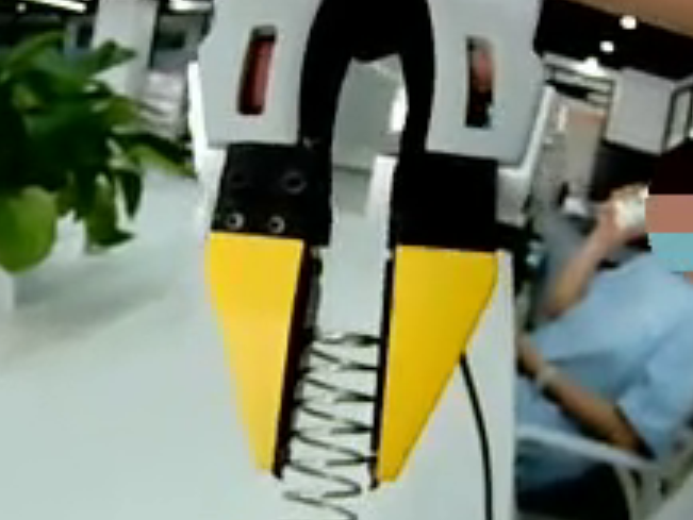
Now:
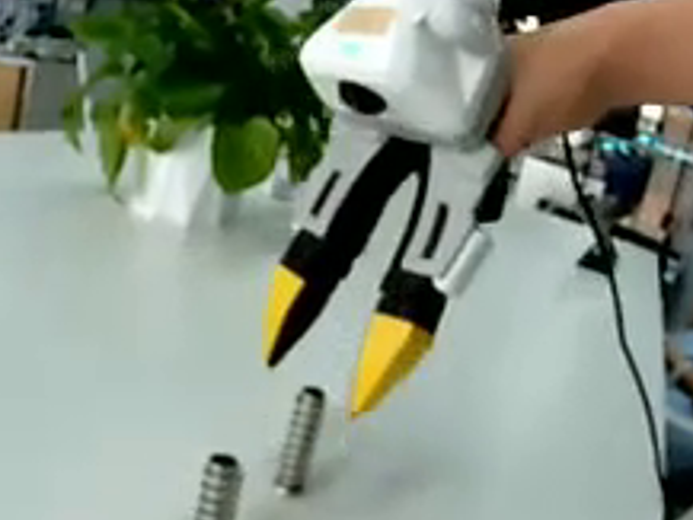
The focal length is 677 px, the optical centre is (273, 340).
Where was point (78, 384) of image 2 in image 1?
out of view
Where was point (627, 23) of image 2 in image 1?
moved
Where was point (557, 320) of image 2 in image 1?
hidden
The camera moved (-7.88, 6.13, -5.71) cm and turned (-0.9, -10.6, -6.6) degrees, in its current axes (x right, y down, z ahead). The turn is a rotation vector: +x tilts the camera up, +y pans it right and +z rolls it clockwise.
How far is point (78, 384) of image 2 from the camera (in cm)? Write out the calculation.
Match in image 1: out of view, so can't triangulate
Estimated depth ≈ 39.9 cm
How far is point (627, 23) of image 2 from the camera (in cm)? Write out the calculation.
Match in image 1: it moved, so can't triangulate
Estimated depth ≈ 26.5 cm
